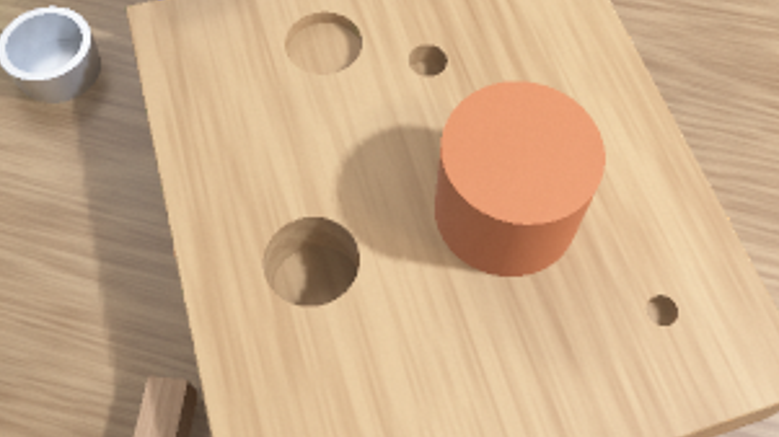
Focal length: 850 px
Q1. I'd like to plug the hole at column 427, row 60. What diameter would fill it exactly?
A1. 14 millimeters.

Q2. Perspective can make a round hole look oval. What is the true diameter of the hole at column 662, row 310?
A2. 10 millimeters.

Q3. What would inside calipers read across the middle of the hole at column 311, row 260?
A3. 30 millimeters.

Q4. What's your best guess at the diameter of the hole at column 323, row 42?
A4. 27 millimeters.

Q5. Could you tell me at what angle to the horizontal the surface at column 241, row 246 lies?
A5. 0°.

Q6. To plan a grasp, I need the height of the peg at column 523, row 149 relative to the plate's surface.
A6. 39 millimeters.

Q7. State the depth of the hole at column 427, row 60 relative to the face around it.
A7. 10 millimeters.

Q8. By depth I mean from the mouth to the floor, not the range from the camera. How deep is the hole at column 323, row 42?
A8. 6 millimeters.

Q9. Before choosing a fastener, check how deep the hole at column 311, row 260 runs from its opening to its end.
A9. 24 millimeters.

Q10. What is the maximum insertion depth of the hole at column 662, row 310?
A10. 6 millimeters.

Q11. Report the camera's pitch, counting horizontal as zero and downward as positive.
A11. 65°.

